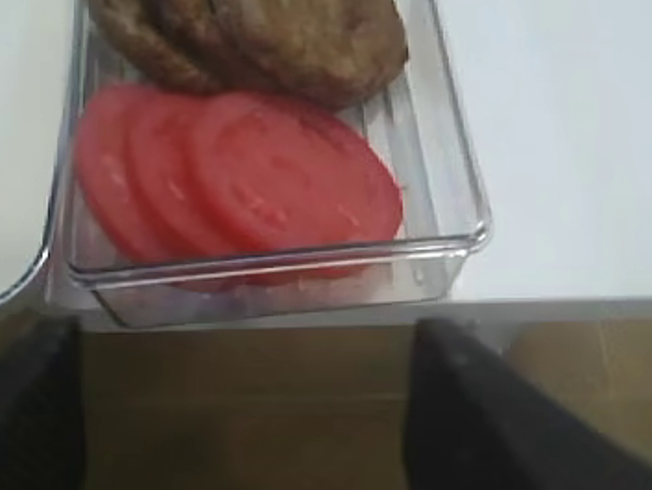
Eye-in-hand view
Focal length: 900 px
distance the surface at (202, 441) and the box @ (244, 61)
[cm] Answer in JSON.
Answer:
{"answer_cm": 91.2}
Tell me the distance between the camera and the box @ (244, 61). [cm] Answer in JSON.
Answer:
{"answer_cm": 31.8}
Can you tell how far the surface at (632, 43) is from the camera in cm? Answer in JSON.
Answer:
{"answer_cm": 37.8}
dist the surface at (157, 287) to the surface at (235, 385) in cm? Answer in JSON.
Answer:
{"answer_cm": 93.5}
